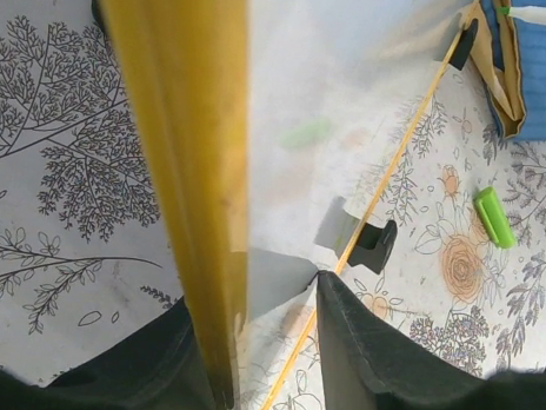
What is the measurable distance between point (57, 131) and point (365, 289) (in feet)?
0.536

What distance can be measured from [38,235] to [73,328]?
3.5 centimetres

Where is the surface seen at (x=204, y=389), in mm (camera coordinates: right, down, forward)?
(-14, 37, 102)

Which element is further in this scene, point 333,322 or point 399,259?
point 399,259

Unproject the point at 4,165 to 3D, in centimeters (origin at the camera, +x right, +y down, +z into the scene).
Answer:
(-9.3, -1.4, 17.7)

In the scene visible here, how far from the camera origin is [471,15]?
0.327 metres

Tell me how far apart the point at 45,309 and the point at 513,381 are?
0.565 feet

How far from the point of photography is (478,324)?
0.309 meters

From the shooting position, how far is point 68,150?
7.47 inches

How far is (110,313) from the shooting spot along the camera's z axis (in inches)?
7.38

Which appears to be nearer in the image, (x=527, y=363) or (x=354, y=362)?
(x=354, y=362)

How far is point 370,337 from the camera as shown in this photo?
0.091 metres

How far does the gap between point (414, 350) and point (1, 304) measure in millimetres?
142

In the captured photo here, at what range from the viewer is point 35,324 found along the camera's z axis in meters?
0.173

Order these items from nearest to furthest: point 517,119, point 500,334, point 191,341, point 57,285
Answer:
1. point 191,341
2. point 57,285
3. point 500,334
4. point 517,119

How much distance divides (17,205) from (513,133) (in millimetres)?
311

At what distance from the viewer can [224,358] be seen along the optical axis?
3.82 inches

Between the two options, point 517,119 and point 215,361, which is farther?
point 517,119

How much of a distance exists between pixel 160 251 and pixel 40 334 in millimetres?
53

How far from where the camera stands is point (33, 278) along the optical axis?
0.576 ft

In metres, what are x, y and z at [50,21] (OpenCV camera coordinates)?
(-0.085, -0.070, 0.195)

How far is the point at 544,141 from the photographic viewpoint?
39.7 cm

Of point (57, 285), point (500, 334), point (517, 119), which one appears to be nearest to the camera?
point (57, 285)
